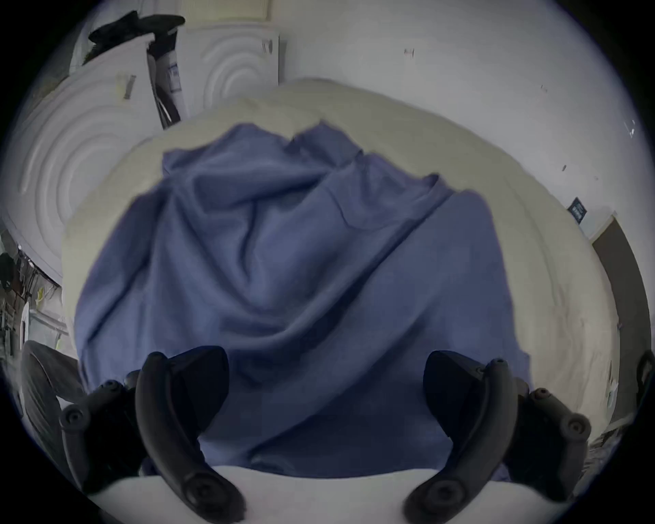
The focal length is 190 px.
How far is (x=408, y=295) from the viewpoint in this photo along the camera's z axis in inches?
5.50

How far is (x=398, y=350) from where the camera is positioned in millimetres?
121

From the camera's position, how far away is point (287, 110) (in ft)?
0.985

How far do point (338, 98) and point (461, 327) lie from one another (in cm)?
56.6

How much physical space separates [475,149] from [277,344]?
617mm

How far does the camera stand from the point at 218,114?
0.969 ft

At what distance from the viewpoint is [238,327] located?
4.90 inches

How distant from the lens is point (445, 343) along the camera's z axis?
0.408 feet

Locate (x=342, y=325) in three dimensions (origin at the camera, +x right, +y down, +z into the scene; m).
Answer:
(0.010, 0.043, 0.130)

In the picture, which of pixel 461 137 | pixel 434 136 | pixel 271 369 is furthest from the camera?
pixel 461 137

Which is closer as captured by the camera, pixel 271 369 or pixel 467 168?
pixel 271 369

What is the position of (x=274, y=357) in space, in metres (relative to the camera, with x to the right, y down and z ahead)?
(-0.036, 0.063, 0.117)

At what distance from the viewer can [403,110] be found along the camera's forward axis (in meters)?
0.428

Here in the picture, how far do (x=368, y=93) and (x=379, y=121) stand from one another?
41.2cm

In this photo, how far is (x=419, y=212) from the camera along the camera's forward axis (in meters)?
0.179

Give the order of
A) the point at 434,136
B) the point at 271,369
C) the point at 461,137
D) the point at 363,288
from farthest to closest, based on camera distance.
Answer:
the point at 461,137
the point at 434,136
the point at 363,288
the point at 271,369

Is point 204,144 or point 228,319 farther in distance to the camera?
point 204,144

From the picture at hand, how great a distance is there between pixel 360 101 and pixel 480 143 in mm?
448

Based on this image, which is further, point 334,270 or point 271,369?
point 334,270

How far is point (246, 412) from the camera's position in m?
0.093

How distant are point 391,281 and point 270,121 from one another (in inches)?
12.42

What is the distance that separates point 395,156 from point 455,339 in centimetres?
22.6

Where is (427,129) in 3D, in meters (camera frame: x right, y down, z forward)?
(0.232, -0.311, 0.343)
